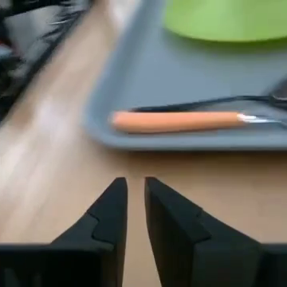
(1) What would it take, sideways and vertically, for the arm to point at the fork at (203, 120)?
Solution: Right 6.0 cm, up 0.1 cm
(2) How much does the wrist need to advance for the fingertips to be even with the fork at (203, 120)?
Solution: 10.3 cm
